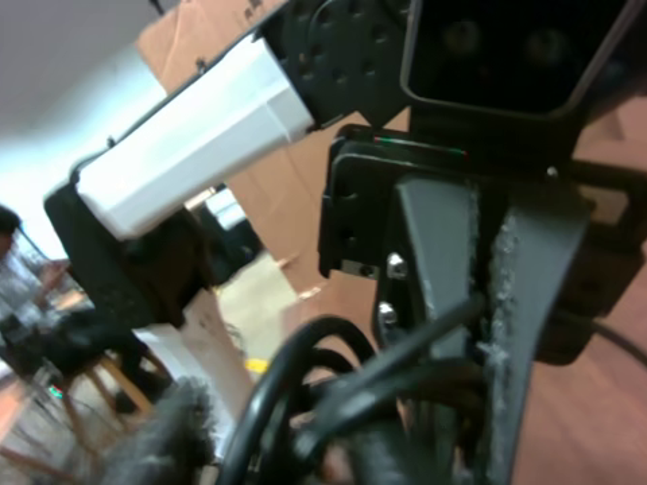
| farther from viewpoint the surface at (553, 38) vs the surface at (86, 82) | the surface at (86, 82) |
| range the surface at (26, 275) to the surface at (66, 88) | 192 cm |
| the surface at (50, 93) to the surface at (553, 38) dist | 380 cm |
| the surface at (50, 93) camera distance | 309 cm |
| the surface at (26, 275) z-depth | 181 cm |
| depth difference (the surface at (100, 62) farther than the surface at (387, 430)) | 298 cm |
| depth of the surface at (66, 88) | 309 cm |
